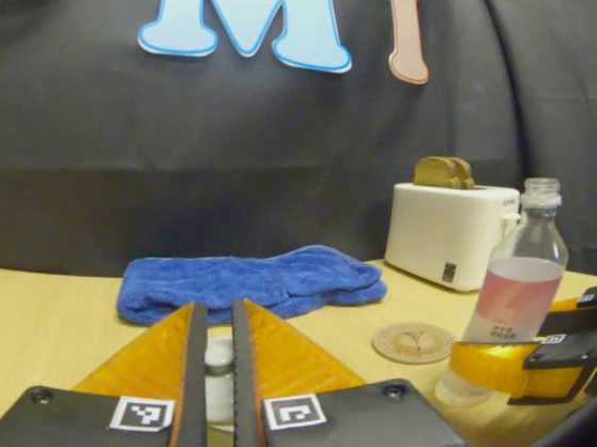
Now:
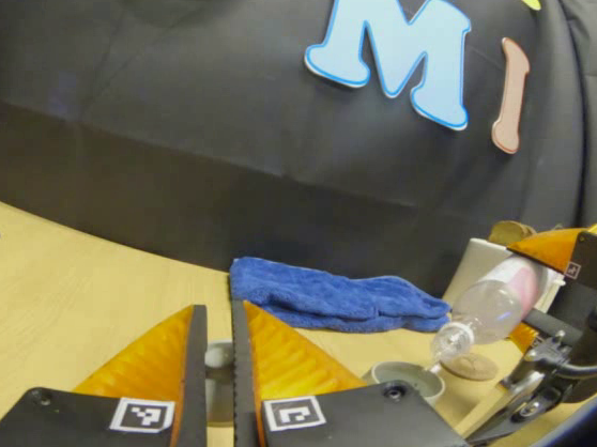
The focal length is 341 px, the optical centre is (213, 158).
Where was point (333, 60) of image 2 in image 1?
[171, 34]
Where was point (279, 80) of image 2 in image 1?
[120, 71]
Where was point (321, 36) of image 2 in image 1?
[155, 14]
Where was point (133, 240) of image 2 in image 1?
[27, 265]
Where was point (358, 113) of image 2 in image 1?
[217, 82]
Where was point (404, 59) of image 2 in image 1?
[257, 12]
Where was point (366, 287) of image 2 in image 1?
[280, 264]
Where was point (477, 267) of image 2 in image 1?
[412, 216]
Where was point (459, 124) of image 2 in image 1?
[342, 65]
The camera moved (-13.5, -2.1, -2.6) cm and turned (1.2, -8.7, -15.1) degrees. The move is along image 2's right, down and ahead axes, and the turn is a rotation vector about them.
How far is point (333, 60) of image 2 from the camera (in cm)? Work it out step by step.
In image 1: (171, 34)
Lens distortion: too large to triangulate
Depth by eye ≈ 54.0 cm
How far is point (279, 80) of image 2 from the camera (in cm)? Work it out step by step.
In image 1: (120, 71)
Lens distortion: too large to triangulate
Depth by eye ≈ 53.4 cm
